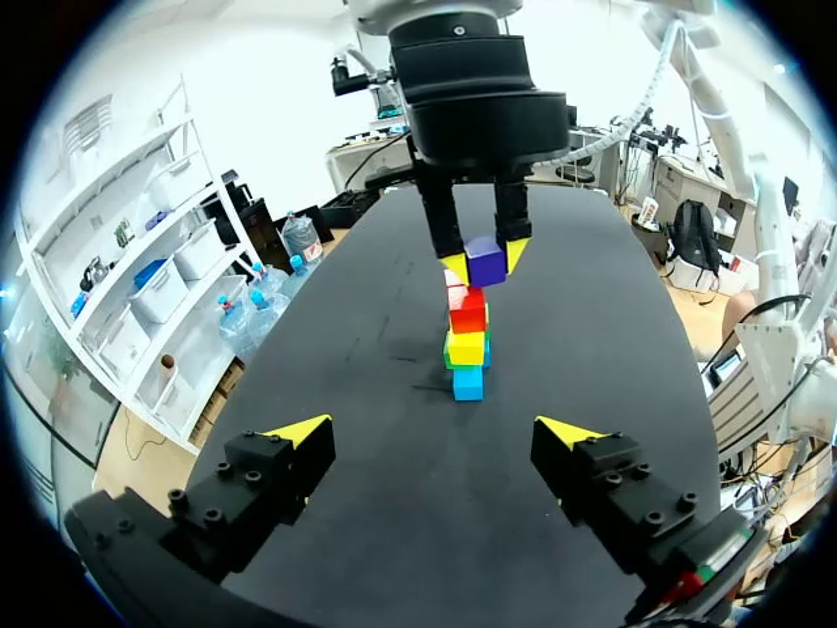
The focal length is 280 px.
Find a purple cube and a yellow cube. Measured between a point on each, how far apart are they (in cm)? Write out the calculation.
Purple cube: pixel (487, 258), depth: about 20.7 cm
Yellow cube: pixel (466, 347), depth: about 24.1 cm
Offset across the image: about 7.3 cm
Depth offset = 24.1 - 20.7 = 3.4 cm
Distance = sqrt(offset across the image^2 + depth offset^2) = sqrt(7.3^2 + 3.4^2) = 8.1 cm
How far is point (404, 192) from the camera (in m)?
0.80
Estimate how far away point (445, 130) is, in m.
0.09
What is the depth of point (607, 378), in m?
0.28
